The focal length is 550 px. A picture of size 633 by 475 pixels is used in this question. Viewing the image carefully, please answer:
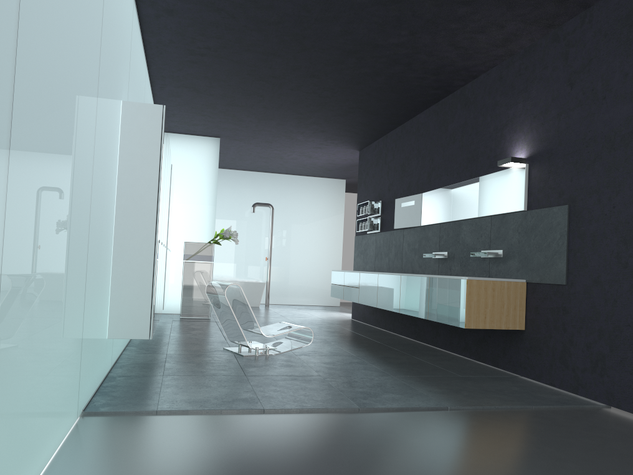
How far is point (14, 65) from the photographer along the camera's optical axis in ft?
6.67

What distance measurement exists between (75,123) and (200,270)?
786cm

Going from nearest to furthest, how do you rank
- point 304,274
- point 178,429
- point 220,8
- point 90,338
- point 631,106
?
point 178,429
point 90,338
point 631,106
point 220,8
point 304,274

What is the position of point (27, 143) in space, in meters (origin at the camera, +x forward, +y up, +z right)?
(2.25, 0.38, -1.17)

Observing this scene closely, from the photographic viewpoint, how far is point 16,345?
2.24m

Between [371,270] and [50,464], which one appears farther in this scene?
[371,270]

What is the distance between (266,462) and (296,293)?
12.9 metres

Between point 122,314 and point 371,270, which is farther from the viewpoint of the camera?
point 371,270

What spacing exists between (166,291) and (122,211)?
410 cm

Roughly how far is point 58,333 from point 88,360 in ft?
3.81

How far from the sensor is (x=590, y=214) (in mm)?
5268

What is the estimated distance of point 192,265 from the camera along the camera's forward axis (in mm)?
10813

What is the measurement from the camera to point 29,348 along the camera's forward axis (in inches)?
95.9

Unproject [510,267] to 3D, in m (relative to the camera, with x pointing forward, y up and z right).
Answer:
(6.45, -0.35, 2.27)

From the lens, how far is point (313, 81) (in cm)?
801

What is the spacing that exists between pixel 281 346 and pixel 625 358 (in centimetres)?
399

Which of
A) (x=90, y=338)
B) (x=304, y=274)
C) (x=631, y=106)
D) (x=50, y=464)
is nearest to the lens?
(x=50, y=464)

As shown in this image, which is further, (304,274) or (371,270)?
(304,274)

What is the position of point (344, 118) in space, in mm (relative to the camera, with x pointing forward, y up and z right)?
(9865, 2119, 493)

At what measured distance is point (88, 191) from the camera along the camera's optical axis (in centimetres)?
368

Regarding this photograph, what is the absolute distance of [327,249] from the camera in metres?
16.3

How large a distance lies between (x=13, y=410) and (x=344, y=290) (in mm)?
8398

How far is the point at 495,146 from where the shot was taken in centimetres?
698
